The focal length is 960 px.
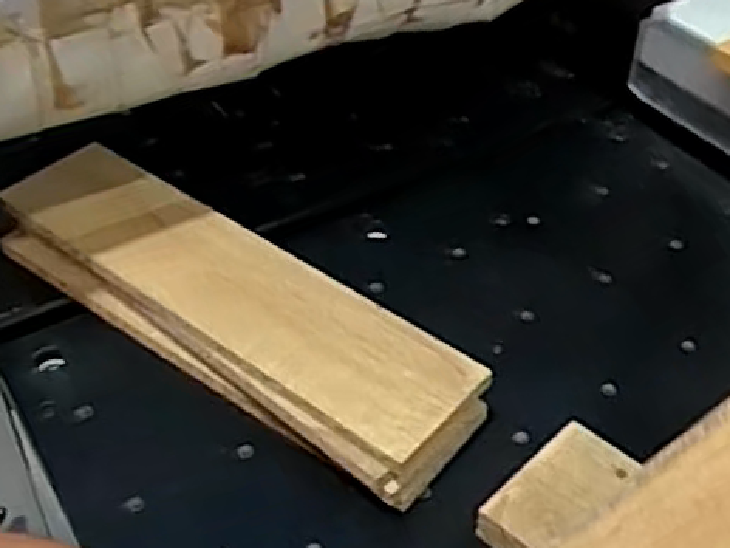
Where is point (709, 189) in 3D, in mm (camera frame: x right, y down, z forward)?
(298, -73, 828)

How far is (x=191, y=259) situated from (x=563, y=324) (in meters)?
0.270

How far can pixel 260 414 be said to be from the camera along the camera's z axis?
1.990 feet

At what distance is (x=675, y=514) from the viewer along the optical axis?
296mm

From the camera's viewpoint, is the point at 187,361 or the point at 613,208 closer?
the point at 187,361

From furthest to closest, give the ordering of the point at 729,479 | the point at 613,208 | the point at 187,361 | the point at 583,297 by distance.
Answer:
the point at 613,208 → the point at 583,297 → the point at 187,361 → the point at 729,479

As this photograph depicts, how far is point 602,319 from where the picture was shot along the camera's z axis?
0.686 metres

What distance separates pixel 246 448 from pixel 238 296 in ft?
0.355

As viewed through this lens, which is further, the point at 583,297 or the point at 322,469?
the point at 583,297

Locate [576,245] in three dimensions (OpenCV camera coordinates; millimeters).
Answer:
(168, -23, 760)

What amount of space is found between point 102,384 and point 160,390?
0.042m

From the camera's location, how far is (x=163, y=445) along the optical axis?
0.603 m

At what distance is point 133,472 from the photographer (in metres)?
0.586

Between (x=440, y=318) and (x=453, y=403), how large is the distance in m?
0.132

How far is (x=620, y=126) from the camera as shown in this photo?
34.73 inches

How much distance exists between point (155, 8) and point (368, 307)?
228 millimetres

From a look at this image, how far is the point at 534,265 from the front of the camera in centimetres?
74.2

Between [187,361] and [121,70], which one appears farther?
[187,361]

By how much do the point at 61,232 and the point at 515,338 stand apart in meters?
0.334

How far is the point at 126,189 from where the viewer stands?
717 mm

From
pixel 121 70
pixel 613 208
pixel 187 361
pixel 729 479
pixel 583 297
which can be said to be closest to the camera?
pixel 729 479

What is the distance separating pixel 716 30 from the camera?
0.790 m

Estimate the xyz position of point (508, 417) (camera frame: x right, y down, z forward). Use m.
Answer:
(0.092, 0.092, 0.616)
